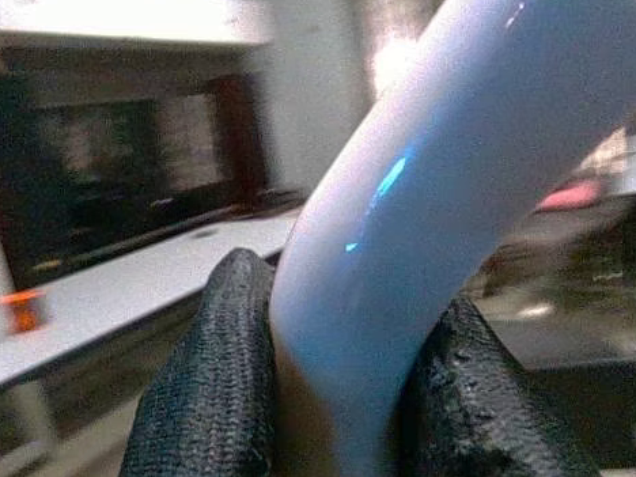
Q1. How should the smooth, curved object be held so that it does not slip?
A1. With a firm, even grip.

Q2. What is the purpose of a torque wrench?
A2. A torque wrench tightens a fastener to a specified torque.

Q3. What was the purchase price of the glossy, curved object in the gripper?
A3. The photo cannot show that.

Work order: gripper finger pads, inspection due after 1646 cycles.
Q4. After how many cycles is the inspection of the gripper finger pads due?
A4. After 1646 cycles.

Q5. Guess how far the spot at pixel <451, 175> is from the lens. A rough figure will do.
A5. 66 millimetres

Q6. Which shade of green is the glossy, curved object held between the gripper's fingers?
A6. White.

